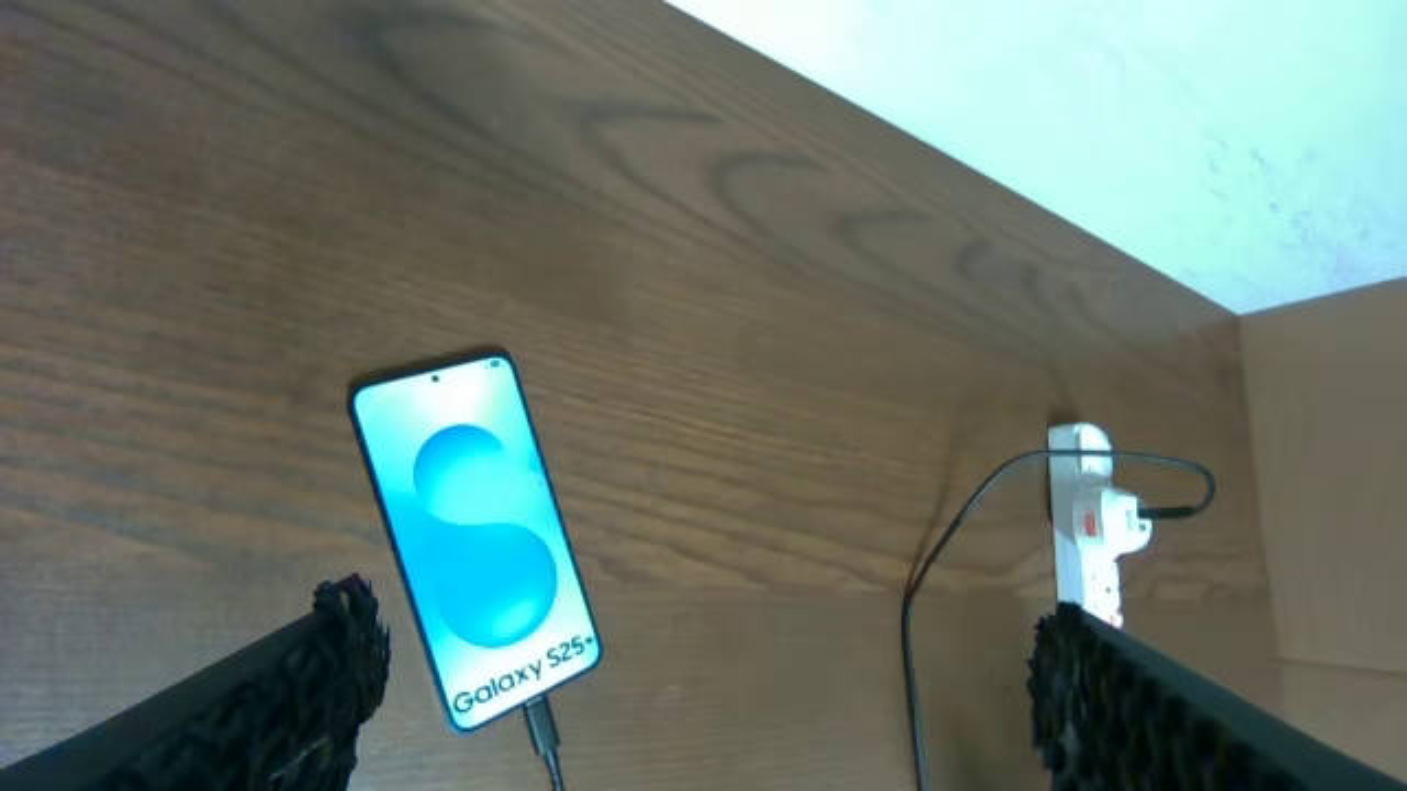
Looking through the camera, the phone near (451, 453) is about 31.9cm away.
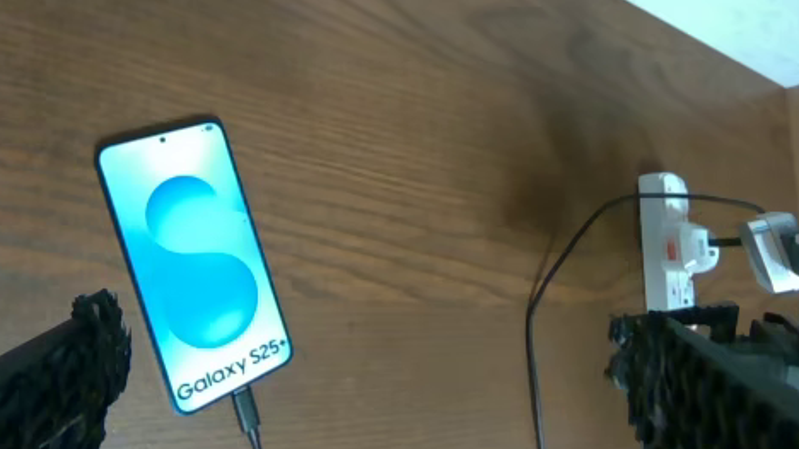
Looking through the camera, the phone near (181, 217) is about 31.9cm away.
